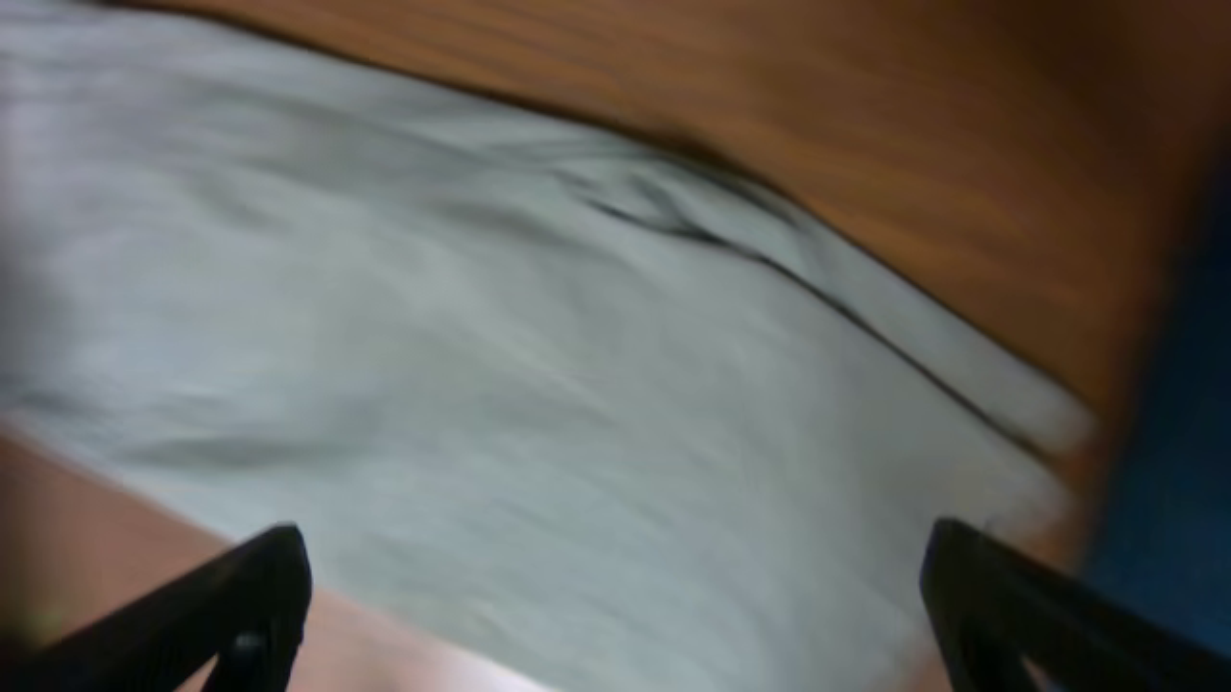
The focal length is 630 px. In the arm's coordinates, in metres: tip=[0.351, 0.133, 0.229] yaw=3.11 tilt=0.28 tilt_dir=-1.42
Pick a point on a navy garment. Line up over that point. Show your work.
Navy garment: at (1160, 556)
Spot straight below the gripper: (635, 339)
Offset right in the picture ≈ 0.285 m
Offset up in the picture ≈ -0.115 m
Picture right, in the arm's axes = (cos(yaw), sin(yaw)) = (cos(3.11), sin(3.11)) = (-1.000, 0.032)
Picture up, in the arm's axes = (-sin(yaw), cos(yaw)) = (-0.032, -1.000)
Move = offset right × picture right + offset up × picture up = 0.285 × (-1.000, 0.032) + (-0.115) × (-0.032, -1.000) = (-0.281, 0.124) m
Goal = tip + move = (0.351, 0.133) + (-0.281, 0.124) = (0.070, 0.257) m
Distance to move = √((-0.281)² + 0.124²) = 0.307 m
Lined up already (within 0.02 m)? 0.307 ≥ 0.02, so no
